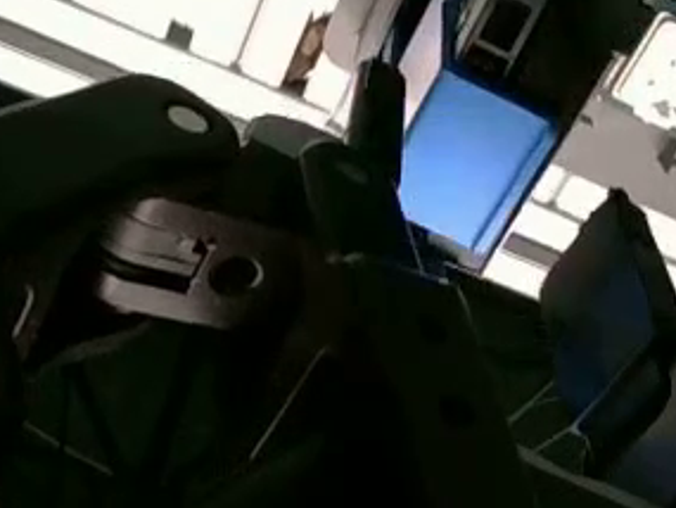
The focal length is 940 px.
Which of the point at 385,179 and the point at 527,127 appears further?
the point at 527,127

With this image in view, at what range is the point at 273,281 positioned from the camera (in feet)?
0.35

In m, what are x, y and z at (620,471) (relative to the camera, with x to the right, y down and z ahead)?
(0.035, 0.027, 0.115)

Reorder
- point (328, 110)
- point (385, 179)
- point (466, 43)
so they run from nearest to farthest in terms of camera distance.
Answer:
point (385, 179) → point (466, 43) → point (328, 110)

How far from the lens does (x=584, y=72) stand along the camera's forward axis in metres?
0.14

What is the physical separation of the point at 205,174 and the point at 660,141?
0.766 ft

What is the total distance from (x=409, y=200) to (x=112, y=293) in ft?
0.21

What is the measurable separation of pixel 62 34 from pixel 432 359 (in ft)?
0.85

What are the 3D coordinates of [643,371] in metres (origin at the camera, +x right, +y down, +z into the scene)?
(0.040, 0.015, 0.120)

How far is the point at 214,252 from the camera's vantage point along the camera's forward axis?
0.11 m

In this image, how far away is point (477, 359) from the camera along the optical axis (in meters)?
0.09

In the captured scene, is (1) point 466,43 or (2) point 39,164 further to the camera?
(1) point 466,43

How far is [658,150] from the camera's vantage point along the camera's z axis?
304 millimetres

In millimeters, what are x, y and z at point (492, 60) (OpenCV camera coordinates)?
(24, -30, 146)

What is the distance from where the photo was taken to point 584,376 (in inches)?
5.15

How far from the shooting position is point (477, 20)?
5.64 inches

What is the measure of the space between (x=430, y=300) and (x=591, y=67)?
0.07m

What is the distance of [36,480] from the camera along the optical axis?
151.8 cm

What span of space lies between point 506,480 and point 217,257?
4.4 centimetres

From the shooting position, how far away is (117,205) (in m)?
0.10

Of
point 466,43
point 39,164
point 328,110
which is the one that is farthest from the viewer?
point 328,110

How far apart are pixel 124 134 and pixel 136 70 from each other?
0.23m

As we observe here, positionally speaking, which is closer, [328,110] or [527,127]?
[527,127]
